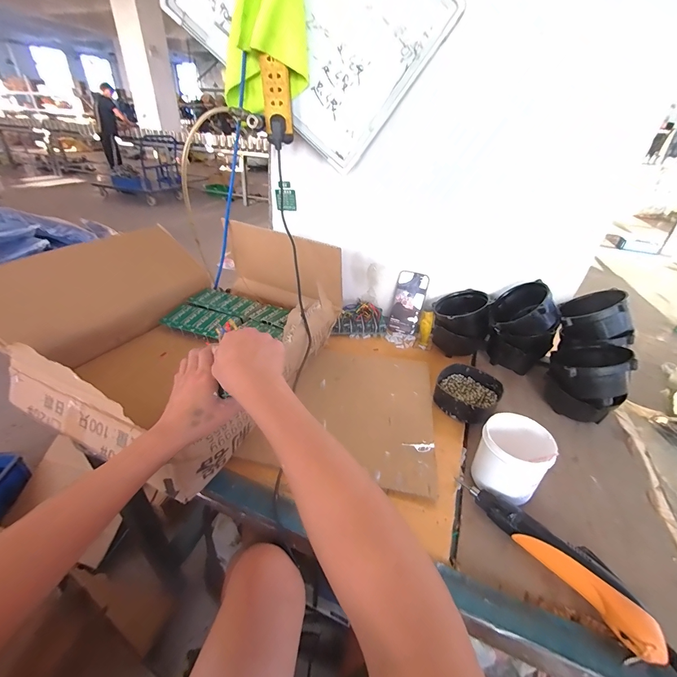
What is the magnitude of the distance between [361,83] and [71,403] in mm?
788

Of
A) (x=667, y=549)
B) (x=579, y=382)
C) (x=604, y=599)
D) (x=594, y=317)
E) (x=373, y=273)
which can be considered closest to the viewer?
(x=604, y=599)

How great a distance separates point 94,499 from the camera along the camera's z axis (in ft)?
1.062

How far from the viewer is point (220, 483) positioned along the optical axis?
1.616ft

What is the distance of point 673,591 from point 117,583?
135.4 cm

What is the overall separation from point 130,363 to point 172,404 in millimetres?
349

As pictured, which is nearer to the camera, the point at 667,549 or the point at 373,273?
the point at 667,549

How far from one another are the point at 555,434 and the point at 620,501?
142mm

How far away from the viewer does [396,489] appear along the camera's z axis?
500 millimetres

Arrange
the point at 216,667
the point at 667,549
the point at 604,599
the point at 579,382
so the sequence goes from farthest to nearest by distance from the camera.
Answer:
the point at 579,382, the point at 667,549, the point at 604,599, the point at 216,667

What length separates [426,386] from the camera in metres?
0.700

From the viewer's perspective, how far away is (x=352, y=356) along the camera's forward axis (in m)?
0.775

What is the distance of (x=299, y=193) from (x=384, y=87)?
0.324 metres

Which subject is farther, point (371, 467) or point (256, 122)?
point (256, 122)

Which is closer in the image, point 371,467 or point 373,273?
point 371,467

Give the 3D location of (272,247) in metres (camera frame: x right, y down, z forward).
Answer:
(-0.177, -0.246, 0.876)

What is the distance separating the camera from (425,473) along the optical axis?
0.517m

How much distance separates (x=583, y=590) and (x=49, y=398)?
75.7cm

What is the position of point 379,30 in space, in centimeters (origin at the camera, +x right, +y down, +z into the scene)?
(7.9, -59.5, 62.7)

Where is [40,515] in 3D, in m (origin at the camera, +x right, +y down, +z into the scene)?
(-0.270, 0.160, 0.294)

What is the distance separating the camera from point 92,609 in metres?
0.493

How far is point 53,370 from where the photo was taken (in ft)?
1.533

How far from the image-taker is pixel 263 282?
3.121ft
